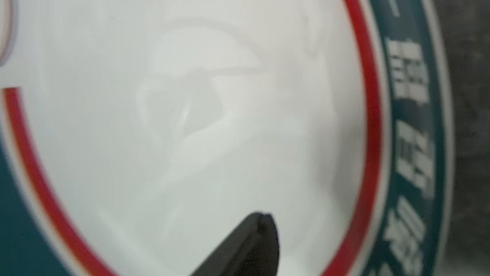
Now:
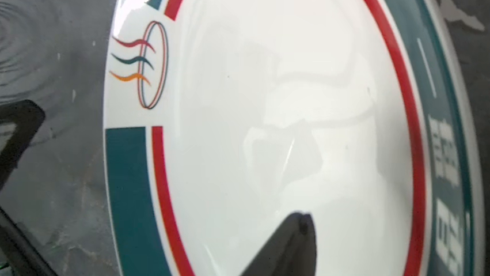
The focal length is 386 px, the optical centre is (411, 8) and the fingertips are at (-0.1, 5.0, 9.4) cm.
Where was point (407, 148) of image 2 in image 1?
[358, 73]
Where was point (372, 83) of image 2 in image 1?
[314, 11]
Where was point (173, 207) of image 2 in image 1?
[49, 178]
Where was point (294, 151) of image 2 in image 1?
[197, 95]
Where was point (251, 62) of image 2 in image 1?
out of view
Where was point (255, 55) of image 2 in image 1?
out of view
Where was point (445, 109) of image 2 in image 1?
[411, 28]
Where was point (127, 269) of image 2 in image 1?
out of view
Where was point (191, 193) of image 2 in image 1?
[74, 158]
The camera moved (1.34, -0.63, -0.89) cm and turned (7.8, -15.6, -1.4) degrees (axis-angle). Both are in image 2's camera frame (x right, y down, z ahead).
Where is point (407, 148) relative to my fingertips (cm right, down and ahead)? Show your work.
In image 1: (358, 73)
Lens distortion: small
With the camera's turn undone = (358, 73) rotated by (-7.8, 15.6, 1.4) degrees = (462, 129)
Parallax in x = 462 - 407 = 55 px
Pixels from centre = 462 - 411 = 51 px
Depth = (focal length * move right - pixels from centre * move ahead) / parallax = (386 * 1.34 - 51 * (-0.89)) / 55 = (517.24 - (-45.39)) / 55 = 562.63 / 55 = 10.2 cm
Right of the camera: about -0.1 cm
Down from the camera: about 3.5 cm
Offset = (right, down, depth) - fingertips = (-0.1, 3.5, 10.2) - (-0.1, 5.0, 9.4) = (0.0, -1.5, 0.8) cm
Between the fingers? maybe
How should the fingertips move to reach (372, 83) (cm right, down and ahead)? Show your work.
In image 1: (314, 11)
Lens distortion: small
With the camera's turn undone = (314, 11) rotated by (-7.8, 15.6, 1.4) degrees = (420, 62)
Parallax in x = 420 - 372 = 48 px
Pixels from centre = 420 - 411 = 9 px
Depth = (focal length * move right - pixels from centre * move ahead) / parallax = (386 * 1.34 - 9 * (-0.89)) / 48 = (517.24 - (-8.01)) / 48 = 525.25 / 48 = 10.9 cm
Right of the camera = (x - centre x) * depth / focal length = (372 - 411) * 10.9 / 386 = -1.1 cm
Down from the camera = (y - centre y) * depth / focal length = (83 - 8) * 10.9 / 386 = 2.1 cm
Offset = (right, down, depth) - fingertips = (-1.1, 2.1, 10.9) - (-0.1, 5.0, 9.4) = (-1.0, -2.9, 1.5) cm
Between the fingers? no
